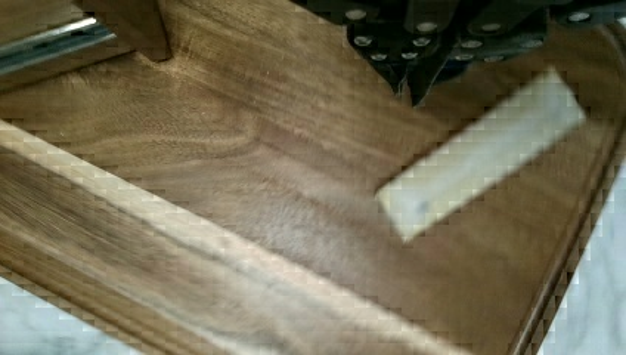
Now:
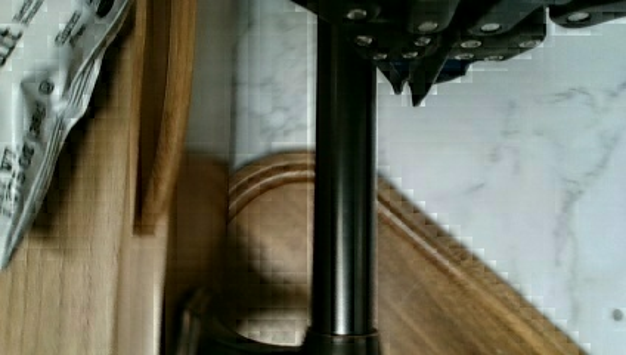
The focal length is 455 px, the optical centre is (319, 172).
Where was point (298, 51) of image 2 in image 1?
out of view
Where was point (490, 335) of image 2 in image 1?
out of view
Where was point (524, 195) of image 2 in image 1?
out of view
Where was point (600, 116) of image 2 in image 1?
out of view
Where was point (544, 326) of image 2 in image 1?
out of view
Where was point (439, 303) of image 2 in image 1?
out of view
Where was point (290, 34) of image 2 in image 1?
out of view
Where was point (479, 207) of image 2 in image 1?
out of view
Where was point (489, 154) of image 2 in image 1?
out of view
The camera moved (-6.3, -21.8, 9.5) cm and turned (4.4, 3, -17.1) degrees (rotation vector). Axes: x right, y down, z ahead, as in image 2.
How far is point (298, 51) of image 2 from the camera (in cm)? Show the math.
In image 1: out of view, so can't triangulate
Depth ≈ 23.2 cm
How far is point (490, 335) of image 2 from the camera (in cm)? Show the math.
In image 1: out of view, so can't triangulate
Depth ≈ 21.3 cm
